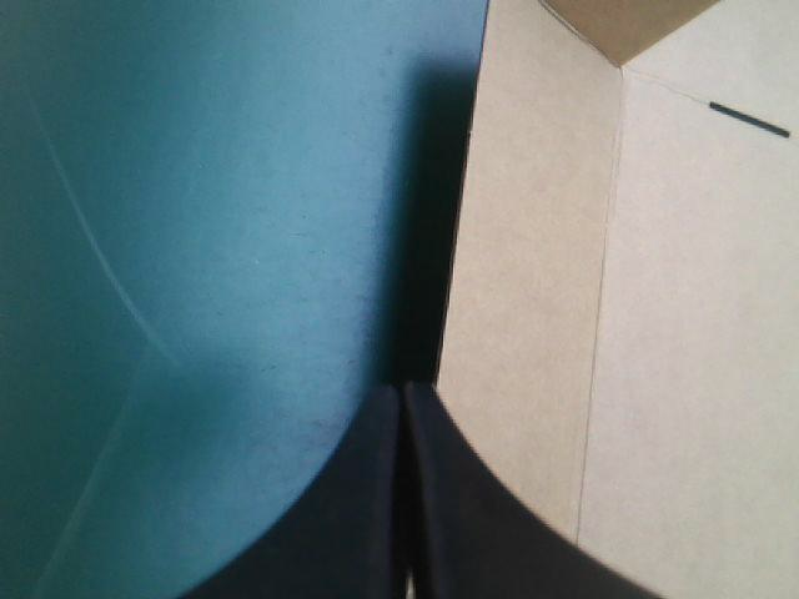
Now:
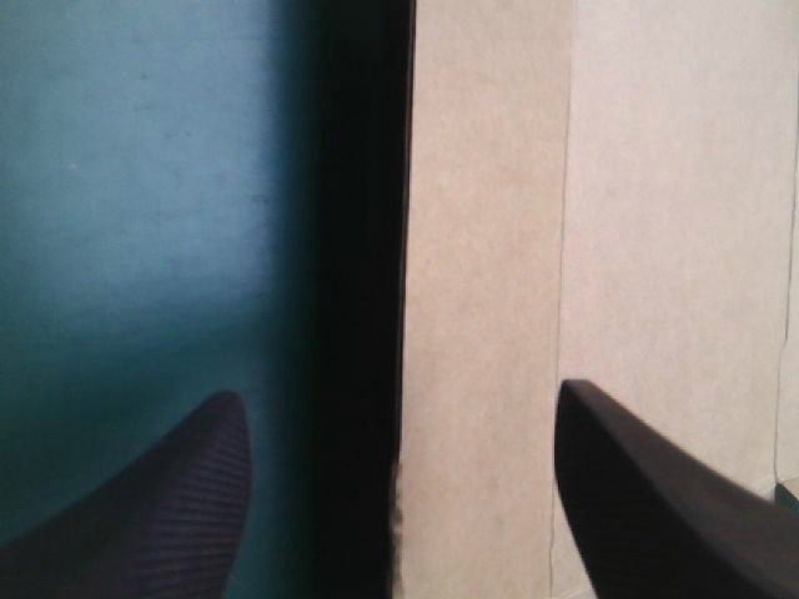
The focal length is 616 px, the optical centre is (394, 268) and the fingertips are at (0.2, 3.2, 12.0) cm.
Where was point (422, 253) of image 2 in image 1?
[456, 340]
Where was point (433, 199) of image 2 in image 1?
[468, 306]
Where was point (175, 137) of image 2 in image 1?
[315, 253]
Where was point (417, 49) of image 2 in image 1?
[461, 211]
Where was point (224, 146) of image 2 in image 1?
[343, 262]
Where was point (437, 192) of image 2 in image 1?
[472, 303]
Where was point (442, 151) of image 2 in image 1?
[477, 276]
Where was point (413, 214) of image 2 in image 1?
[451, 312]
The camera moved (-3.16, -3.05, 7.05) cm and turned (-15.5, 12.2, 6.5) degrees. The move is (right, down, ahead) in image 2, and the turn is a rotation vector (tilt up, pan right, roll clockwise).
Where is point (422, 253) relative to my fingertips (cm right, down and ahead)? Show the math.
Same point in image 1: (456, 340)
Lens distortion: small
Corrected for the turn = (456, 340) rotated by (15.5, -12.2, -6.5) degrees = (322, 172)
Shift in x = 322 - 422 = -100 px
Pixels from centre = 322 - 394 = -72 px
Depth = (focal length × move right - pixels from centre × move ahead) / shift = (616 × (-3.16) - (-72) × 7.05) / (-100) = (-1946.56 - (-507.6)) / (-100) = -1438.96 / (-100) = 14.4 cm
Right of the camera = (x - centre x) × depth / focal length = (422 - 394) × 14.4 / 616 = 0.7 cm
Down from the camera = (y - centre y) × depth / focal length = (253 - 268) × 14.4 / 616 = -0.4 cm
Offset = (right, down, depth) - fingertips = (0.7, -0.4, 14.4) - (0.2, 3.2, 12.0) = (0.5, -3.6, 2.4) cm
Would the fingertips close on that exact spot? no
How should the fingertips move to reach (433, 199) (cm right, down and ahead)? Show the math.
Same point in image 1: (468, 306)
Lens distortion: small
Corrected for the turn = (468, 306) rotated by (15.5, -12.2, -6.5) degrees = (330, 136)
Shift in x = 330 - 433 = -103 px
Pixels from centre = 330 - 394 = -64 px
Depth = (focal length × move right - pixels from centre × move ahead) / shift = (616 × (-3.16) - (-64) × 7.05) / (-103) = (-1946.56 - (-451.2)) / (-103) = -1495.36 / (-103) = 14.5 cm
Right of the camera = (x - centre x) × depth / focal length = (433 - 394) × 14.5 / 616 = 0.9 cm
Down from the camera = (y - centre y) × depth / focal length = (199 - 268) × 14.5 / 616 = -1.6 cm
Offset = (right, down, depth) - fingertips = (0.9, -1.6, 14.5) - (0.2, 3.2, 12.0) = (0.7, -4.8, 2.5) cm
Would the fingertips close on that exact spot? no
